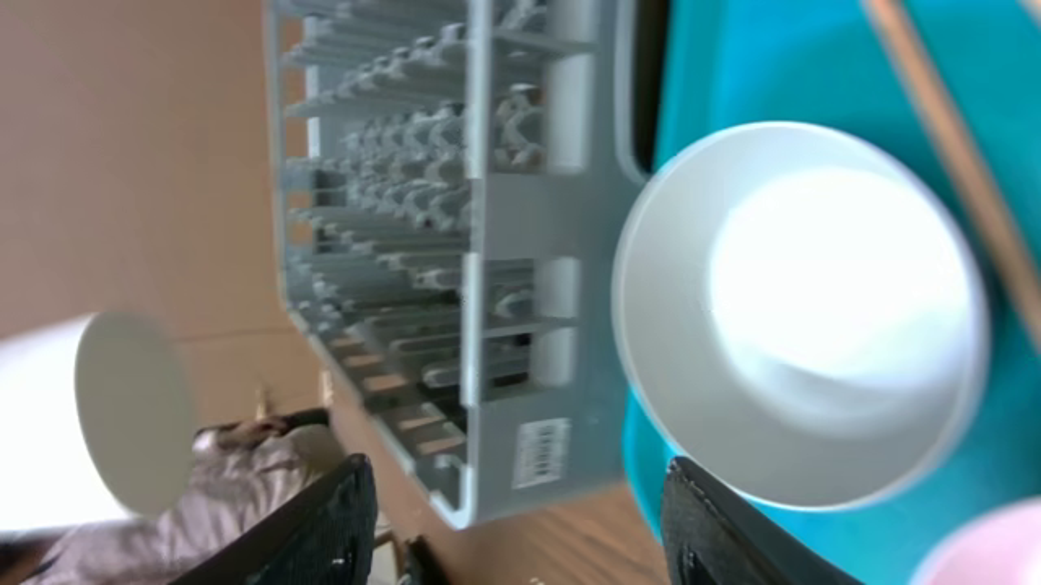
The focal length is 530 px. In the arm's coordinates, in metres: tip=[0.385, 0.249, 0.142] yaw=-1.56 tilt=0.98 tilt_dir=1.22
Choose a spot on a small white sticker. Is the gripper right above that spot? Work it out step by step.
Small white sticker: pixel (540, 455)
Where the gripper would land: (869, 360)
Gap right in the image ≈ -0.110 m
Gap up in the image ≈ -0.061 m
Image right, in the arm's axes = (cos(yaw), sin(yaw)) = (cos(-1.56), sin(-1.56)) = (0.011, -1.000)
Image up, in the arm's axes = (-sin(yaw), cos(yaw)) = (1.000, 0.011)
Move = gap right · image right + gap up · image up = -0.110 · (0.011, -1.000) + (-0.061) · (1.000, 0.011) = (-0.062, 0.109) m
Target = tip + move = (0.385, 0.249) + (-0.062, 0.109) = (0.323, 0.358) m
Length of the move = √((-0.062)² + 0.109²) = 0.125 m
Lined up (within 0.02 m)? 0.125 ≥ 0.02, so no
